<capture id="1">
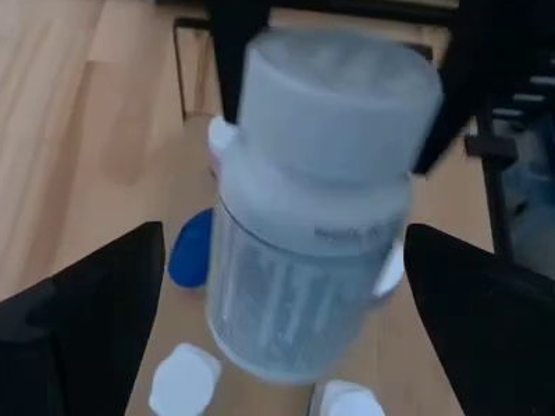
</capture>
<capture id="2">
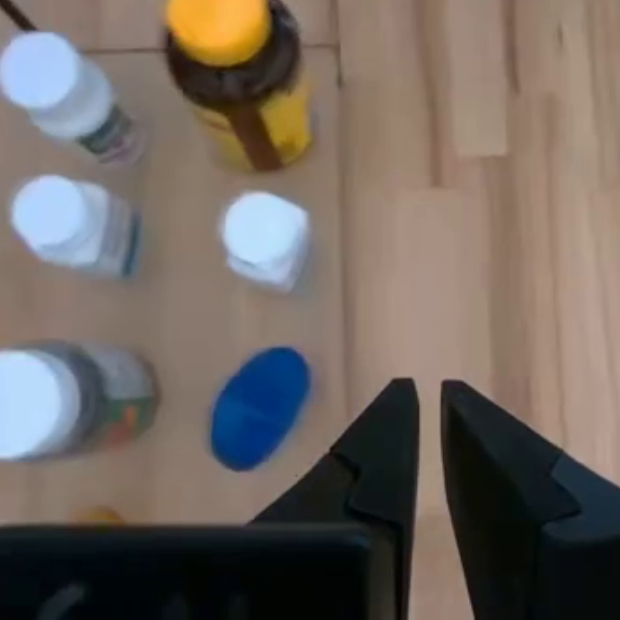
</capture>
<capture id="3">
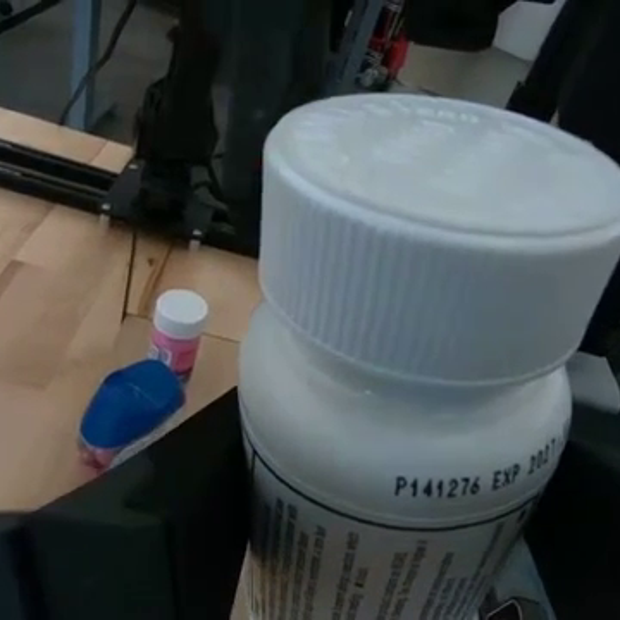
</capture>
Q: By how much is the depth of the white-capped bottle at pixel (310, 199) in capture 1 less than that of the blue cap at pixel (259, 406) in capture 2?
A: 7.9 inches
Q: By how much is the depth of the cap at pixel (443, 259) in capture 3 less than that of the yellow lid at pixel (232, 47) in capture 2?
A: 8.7 inches
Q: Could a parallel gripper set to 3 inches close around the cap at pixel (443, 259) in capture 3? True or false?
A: true
